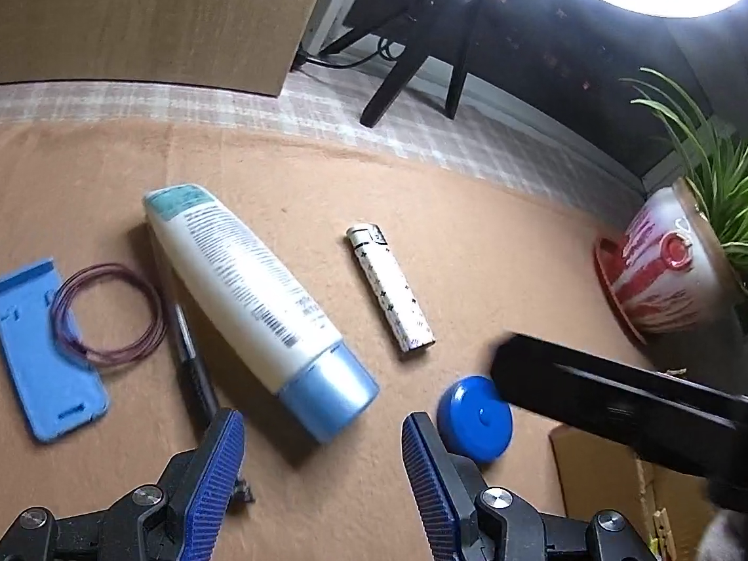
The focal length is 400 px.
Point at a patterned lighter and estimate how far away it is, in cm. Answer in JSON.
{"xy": [391, 290], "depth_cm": 22.3}
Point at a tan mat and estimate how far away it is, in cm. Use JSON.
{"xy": [486, 232], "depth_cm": 30.7}
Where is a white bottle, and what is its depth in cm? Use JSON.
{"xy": [250, 301], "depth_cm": 16.3}
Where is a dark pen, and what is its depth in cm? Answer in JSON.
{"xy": [195, 370], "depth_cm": 16.2}
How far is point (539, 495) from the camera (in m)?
0.211
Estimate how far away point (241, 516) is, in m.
0.148
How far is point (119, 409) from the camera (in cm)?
14.8
